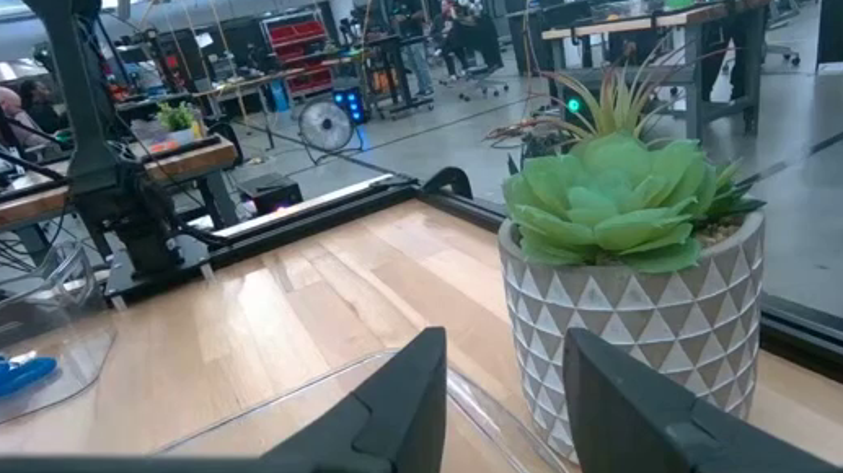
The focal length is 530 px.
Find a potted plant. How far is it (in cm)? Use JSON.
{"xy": [630, 234], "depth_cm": 21.1}
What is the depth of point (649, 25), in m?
2.551
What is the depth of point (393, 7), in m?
4.252
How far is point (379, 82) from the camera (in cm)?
439.2
